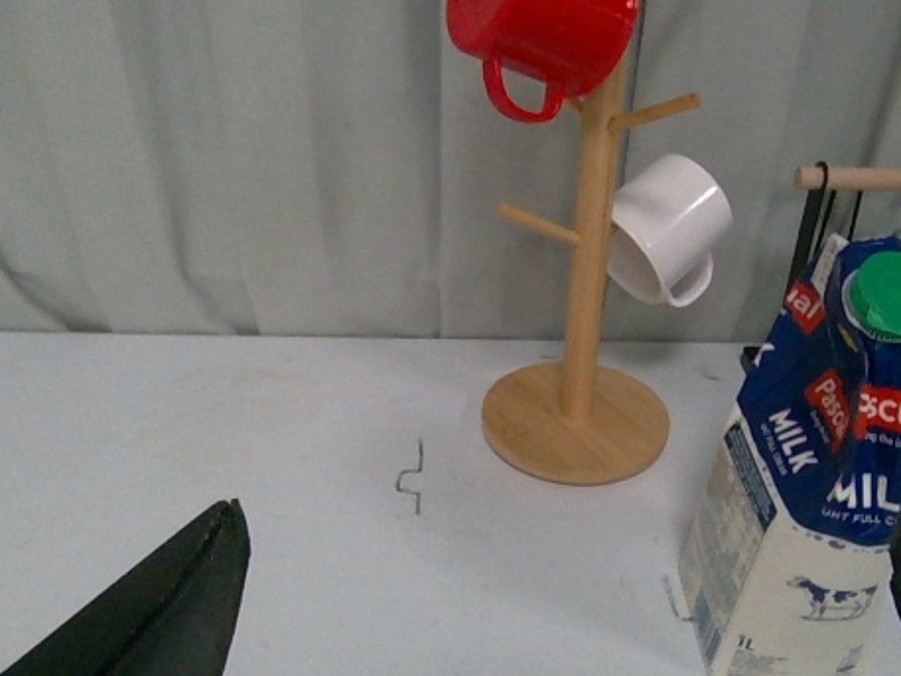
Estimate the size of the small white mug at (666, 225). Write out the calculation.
Actual size ≈ 9.0 cm
Edges: (640, 301), (690, 160)
Apparent size = √((690 - 640)² + (301 - 160)²) = 150 px
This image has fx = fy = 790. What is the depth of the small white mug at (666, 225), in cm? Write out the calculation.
Depth = focal length · actual size / apparent size = 790 · 9.0 / 150 = 47.4 cm
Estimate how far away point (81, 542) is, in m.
0.440
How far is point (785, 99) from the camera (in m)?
0.497
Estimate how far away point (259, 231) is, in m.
0.552
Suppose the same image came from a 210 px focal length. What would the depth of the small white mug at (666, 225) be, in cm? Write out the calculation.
Depth = focal length · actual size / apparent size = 210 · 9.0 / 150 = 12.6 cm
